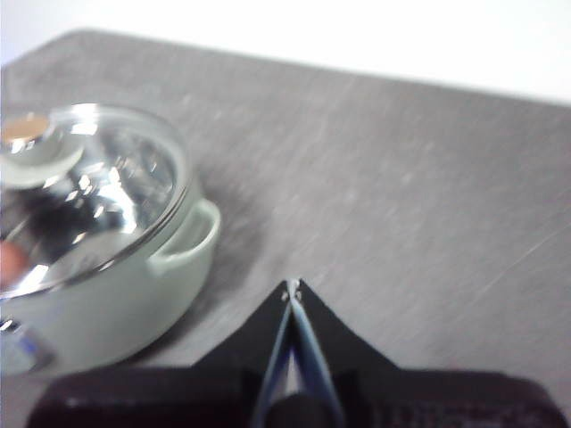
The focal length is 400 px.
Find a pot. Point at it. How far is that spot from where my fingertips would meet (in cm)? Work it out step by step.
Where the fingertips would meet: at (292, 290), depth ≈ 13.4 cm
Pot: at (110, 218), depth ≈ 46.5 cm
Ahead = object depth - fingertip depth = 46.5 - 13.4 = 33.1 cm
Right of the fingertips ≈ -21.0 cm
Down from the fingertips ≈ -1.9 cm
Straight-line distance = sqrt(ahead^2 + right^2 + down^2) = sqrt(33.1^2 + (-21.0)^2 + (-1.9)^2) = 39.2 cm
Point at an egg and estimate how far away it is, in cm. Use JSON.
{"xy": [14, 262], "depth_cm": 37.4}
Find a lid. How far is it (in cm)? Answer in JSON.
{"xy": [95, 176], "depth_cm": 43.6}
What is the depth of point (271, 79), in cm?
75.5
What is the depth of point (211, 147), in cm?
61.6
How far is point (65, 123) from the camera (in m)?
0.414
